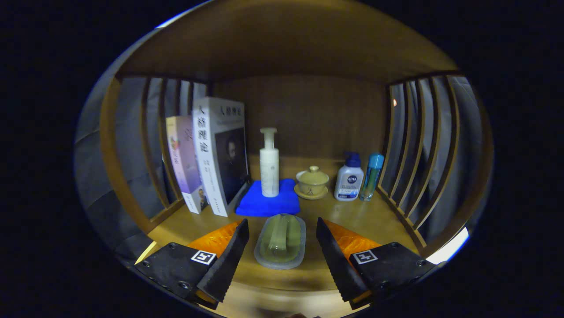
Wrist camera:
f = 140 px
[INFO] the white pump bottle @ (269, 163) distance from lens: 304 millimetres.
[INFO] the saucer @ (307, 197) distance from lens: 331 millimetres.
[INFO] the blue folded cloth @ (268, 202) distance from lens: 297 millimetres.
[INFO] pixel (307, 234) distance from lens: 233 millimetres.
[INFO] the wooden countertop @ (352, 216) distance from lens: 274 millimetres.
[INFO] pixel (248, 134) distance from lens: 386 millimetres.
